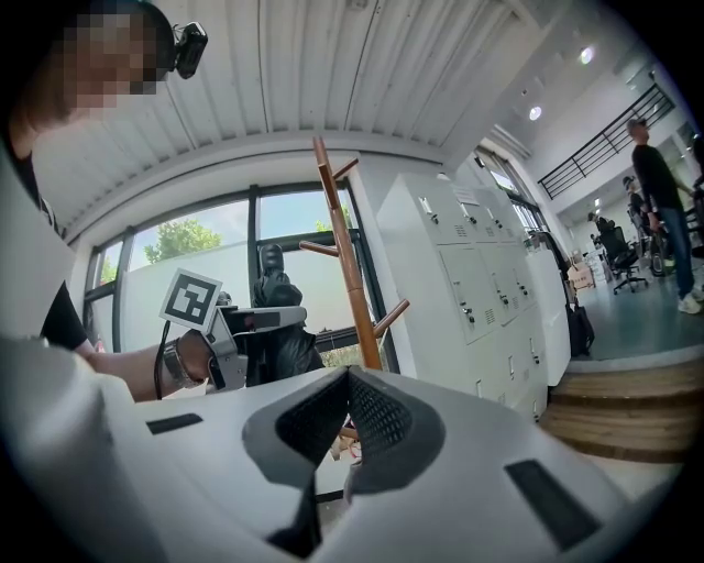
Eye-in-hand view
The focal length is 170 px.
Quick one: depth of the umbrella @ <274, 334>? Somewhere near 22.6 centimetres.
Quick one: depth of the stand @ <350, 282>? Somewhere near 31.4 centimetres.
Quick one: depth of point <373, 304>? Somewhere near 128.8 centimetres.
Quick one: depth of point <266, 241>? Somewhere near 119.0 centimetres.
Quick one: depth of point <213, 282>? Somewhere near 17.3 centimetres.
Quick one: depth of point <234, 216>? Somewhere near 125.0 centimetres.
